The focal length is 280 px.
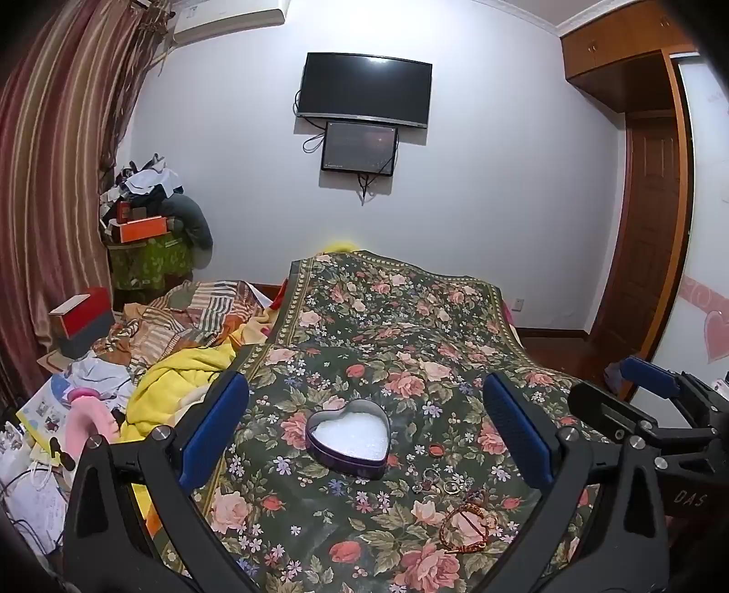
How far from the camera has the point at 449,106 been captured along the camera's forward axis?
52.79 inches

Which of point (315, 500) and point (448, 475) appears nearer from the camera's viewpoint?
point (315, 500)

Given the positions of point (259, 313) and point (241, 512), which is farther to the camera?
point (259, 313)

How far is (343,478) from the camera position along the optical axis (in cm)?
25.6

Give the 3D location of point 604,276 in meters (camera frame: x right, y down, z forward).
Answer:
(1.959, -0.143, 1.678)

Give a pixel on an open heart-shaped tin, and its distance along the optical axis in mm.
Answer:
(349, 438), 289 mm

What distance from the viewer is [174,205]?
1.233 metres

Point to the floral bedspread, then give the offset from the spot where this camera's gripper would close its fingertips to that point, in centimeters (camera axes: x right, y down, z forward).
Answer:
(410, 319), offset (12.0, 3.5, 61.4)

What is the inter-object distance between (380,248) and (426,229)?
300 millimetres

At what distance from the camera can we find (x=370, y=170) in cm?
141.6

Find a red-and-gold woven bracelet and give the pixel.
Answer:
(469, 527)

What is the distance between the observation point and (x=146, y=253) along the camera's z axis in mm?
1141

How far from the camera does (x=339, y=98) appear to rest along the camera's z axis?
4.150 ft

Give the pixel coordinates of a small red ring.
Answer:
(436, 450)

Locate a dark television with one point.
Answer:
[365,89]

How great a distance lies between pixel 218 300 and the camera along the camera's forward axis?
0.998 m

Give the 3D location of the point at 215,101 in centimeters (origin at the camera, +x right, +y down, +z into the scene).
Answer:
(-94.6, -121.5, 126.3)

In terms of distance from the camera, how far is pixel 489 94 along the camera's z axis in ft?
4.261

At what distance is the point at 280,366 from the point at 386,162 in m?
1.312

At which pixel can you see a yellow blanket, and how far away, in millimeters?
(178, 383), 390 millimeters

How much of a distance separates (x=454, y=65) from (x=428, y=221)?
1.058 m

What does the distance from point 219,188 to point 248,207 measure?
241 mm
